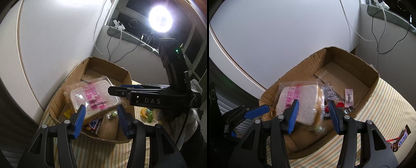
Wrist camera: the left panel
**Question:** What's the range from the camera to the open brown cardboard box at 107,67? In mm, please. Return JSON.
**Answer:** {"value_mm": 312}

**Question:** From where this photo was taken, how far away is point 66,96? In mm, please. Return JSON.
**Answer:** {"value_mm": 162}

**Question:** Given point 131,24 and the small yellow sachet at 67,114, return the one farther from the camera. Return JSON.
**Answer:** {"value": "point 131,24"}

